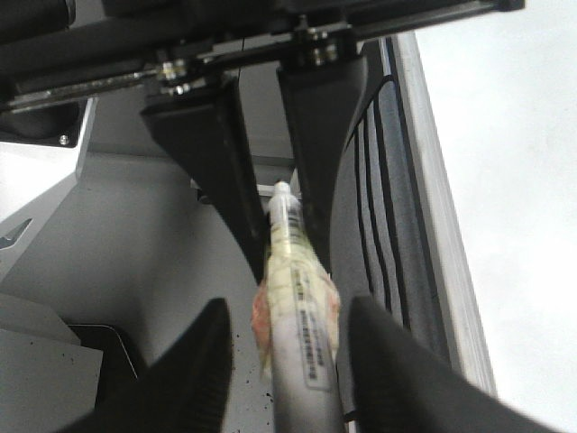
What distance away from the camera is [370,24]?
116 mm

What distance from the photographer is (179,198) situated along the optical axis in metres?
1.247

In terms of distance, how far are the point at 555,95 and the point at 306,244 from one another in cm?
28.6

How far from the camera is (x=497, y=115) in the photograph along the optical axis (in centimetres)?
35.6

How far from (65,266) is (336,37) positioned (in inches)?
45.28

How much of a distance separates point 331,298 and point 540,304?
223 mm

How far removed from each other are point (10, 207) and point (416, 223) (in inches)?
15.32

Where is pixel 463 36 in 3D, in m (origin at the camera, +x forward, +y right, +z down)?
(0.411, 0.159, -0.157)

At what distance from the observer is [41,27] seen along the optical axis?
0.131 m

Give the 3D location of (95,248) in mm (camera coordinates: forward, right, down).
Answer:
(1130, -501, 106)

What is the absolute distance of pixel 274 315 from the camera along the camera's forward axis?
0.376ft

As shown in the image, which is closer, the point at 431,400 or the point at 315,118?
the point at 431,400

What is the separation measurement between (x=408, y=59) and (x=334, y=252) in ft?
1.136

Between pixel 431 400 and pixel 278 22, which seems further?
pixel 278 22

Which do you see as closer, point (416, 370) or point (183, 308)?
point (416, 370)

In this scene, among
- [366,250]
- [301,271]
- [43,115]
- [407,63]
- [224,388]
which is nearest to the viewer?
[224,388]

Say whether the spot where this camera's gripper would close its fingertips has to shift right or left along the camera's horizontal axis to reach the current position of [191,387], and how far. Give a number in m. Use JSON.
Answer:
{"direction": "left", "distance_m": 0.018}

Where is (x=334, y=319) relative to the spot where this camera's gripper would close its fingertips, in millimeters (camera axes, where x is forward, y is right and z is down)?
(3, 11, -1)

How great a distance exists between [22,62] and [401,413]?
0.121 metres

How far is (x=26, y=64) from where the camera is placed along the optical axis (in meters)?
0.115

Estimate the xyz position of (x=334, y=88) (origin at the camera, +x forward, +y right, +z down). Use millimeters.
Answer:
(114, 11, -31)

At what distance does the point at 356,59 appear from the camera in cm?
11.1

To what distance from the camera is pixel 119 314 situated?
3.478ft

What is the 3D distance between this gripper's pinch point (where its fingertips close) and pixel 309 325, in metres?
0.010

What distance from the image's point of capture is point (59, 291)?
1059 millimetres

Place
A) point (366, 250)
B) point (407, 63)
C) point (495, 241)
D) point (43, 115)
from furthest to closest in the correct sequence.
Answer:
point (366, 250) > point (407, 63) > point (43, 115) > point (495, 241)

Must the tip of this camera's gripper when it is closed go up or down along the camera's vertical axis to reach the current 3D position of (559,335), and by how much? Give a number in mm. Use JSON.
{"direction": "down", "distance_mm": 47}
